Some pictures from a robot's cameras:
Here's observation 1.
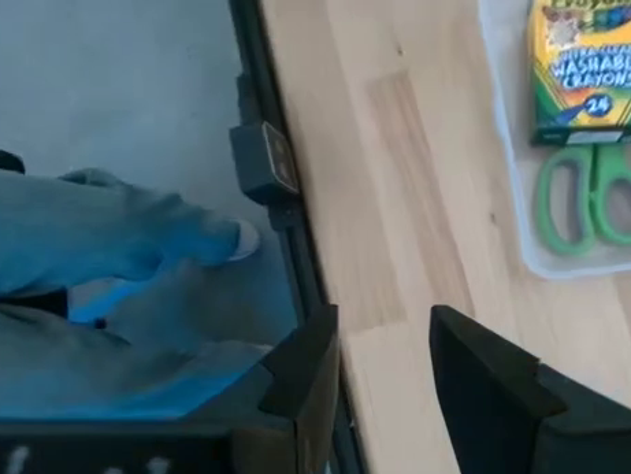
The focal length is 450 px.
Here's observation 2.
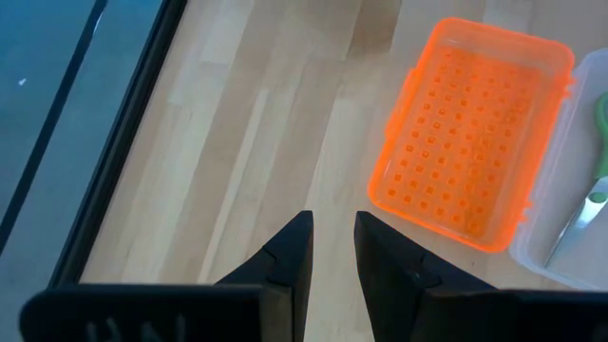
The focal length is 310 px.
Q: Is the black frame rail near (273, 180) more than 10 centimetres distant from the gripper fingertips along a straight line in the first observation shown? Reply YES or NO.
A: YES
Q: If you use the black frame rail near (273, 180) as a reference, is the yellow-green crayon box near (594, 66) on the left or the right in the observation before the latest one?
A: right
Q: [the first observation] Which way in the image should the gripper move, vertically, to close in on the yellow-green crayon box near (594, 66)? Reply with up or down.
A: up
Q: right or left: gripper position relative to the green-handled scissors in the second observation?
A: left
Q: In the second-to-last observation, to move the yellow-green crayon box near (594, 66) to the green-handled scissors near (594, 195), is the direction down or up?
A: down
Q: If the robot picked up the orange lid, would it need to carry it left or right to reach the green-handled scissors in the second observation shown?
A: right
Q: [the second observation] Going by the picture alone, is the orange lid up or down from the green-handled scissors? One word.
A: up
